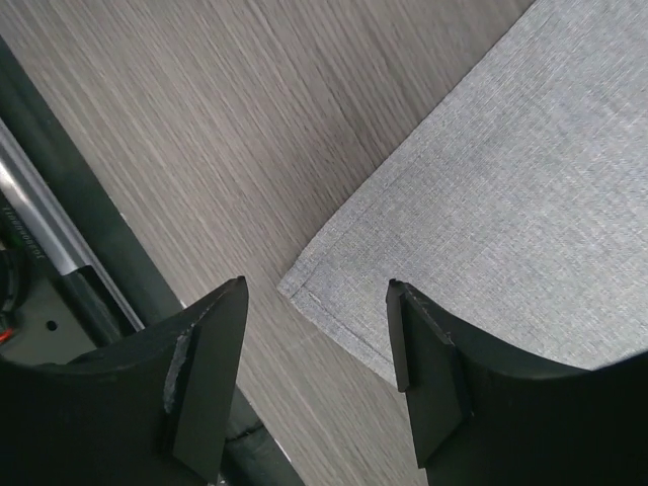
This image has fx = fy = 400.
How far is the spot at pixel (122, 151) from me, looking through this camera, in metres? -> Close to 0.207m.
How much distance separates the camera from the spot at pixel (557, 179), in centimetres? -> Estimated at 19.6cm.
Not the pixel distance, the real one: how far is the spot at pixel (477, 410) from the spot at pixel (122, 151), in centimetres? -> The distance is about 20.8cm.
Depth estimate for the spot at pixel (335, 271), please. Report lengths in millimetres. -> Close to 213mm.
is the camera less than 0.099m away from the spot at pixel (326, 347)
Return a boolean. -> false
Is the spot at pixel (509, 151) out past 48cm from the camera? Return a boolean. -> false
